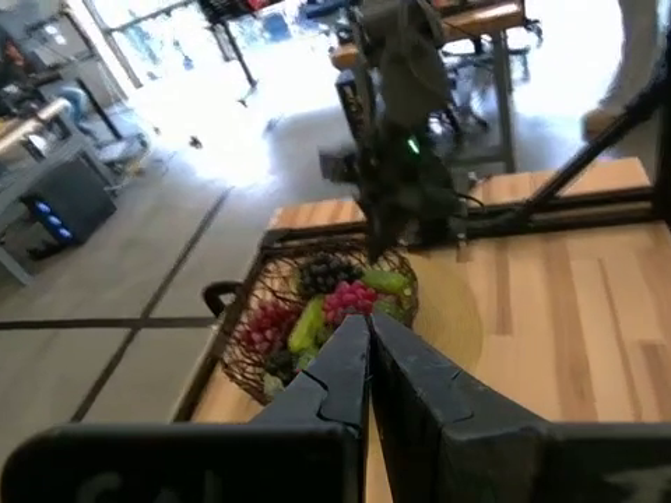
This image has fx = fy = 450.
What is the distance between pixel (243, 193) and pixel (337, 379), measured point to point? Use feet. No need to be exact.
=> 10 feet
What is the distance between pixel (161, 273) and pixel (572, 56), measured point to point? Use feet. No need to be exact.
=> 10 feet
What is the distance between pixel (257, 147) and pixel (225, 136), measured point to point? Use feet. No need to be exact.
=> 2 feet
Estimate how far from the lens pixel (257, 147) is. Use feet. No need to be exact.
=> 12 feet
Farther one, pixel (161, 273) or pixel (243, 193)?
=> pixel (243, 193)
